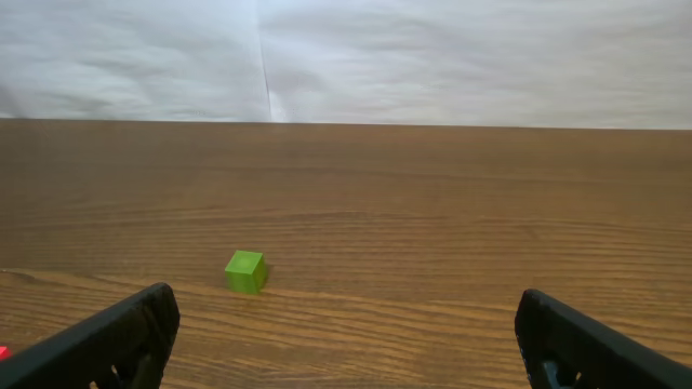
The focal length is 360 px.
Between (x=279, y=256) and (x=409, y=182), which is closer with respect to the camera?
(x=279, y=256)

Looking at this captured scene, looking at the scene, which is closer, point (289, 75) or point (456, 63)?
point (456, 63)

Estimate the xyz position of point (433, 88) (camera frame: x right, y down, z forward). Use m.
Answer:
(0.147, -0.183, 0.587)

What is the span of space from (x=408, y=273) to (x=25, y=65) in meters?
0.798

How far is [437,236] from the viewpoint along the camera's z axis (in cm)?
37.9

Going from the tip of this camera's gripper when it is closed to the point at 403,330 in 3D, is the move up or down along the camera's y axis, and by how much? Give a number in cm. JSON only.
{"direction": "down", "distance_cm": 7.5}

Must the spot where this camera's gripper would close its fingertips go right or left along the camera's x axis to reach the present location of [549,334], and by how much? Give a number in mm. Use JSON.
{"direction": "right", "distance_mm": 49}

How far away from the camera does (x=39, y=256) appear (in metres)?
0.371

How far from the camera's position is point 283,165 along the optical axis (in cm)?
52.1

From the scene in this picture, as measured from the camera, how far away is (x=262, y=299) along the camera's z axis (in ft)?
1.032

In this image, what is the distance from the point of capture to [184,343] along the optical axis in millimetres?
279

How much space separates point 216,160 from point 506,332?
0.448 meters

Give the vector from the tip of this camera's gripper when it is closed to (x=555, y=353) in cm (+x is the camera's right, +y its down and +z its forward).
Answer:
(4.9, 0.6, -1.8)

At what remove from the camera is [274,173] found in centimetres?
50.1

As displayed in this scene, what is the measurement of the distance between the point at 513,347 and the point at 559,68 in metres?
0.468

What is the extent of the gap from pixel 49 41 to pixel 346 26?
1.755ft

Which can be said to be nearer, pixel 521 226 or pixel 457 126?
pixel 521 226

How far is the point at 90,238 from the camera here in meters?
0.394

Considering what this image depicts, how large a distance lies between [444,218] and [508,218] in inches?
2.82

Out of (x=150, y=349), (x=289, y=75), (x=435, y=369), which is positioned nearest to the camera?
(x=150, y=349)

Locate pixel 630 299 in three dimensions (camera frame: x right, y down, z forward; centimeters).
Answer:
(24.5, 8.7, 30.0)

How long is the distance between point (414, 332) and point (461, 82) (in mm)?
438

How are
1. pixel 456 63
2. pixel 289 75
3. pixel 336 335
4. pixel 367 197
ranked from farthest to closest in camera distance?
1. pixel 289 75
2. pixel 456 63
3. pixel 367 197
4. pixel 336 335

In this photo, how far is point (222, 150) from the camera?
0.569 metres

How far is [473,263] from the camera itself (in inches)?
13.50

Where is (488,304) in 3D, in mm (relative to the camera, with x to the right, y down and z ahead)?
(123, 91, 301)

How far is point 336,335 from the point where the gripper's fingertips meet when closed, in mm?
198
